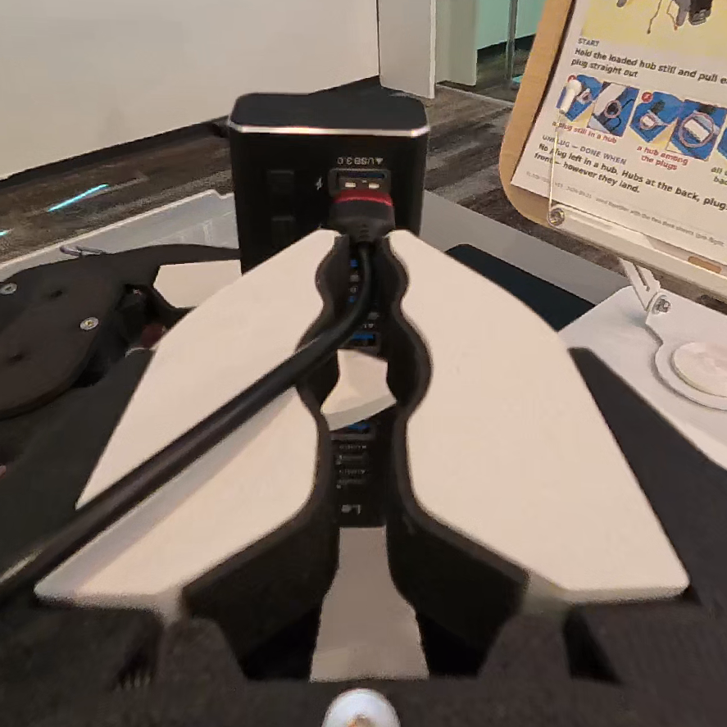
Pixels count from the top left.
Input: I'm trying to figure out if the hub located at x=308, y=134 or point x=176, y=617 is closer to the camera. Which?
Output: Point x=176, y=617 is nearer.
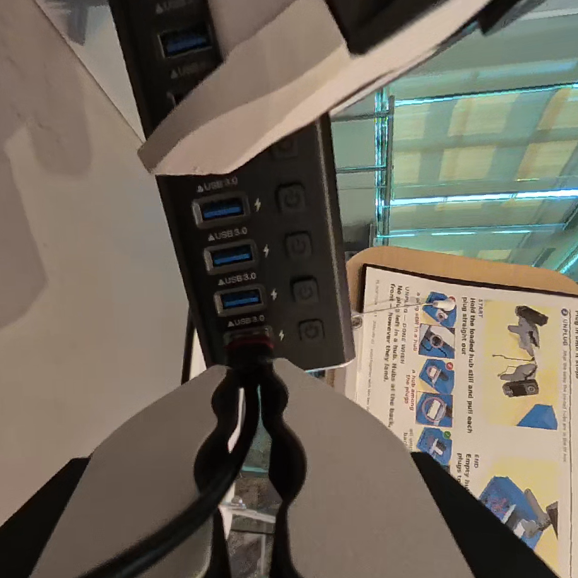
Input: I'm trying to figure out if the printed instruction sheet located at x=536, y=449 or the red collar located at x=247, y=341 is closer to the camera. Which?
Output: The red collar is nearer.
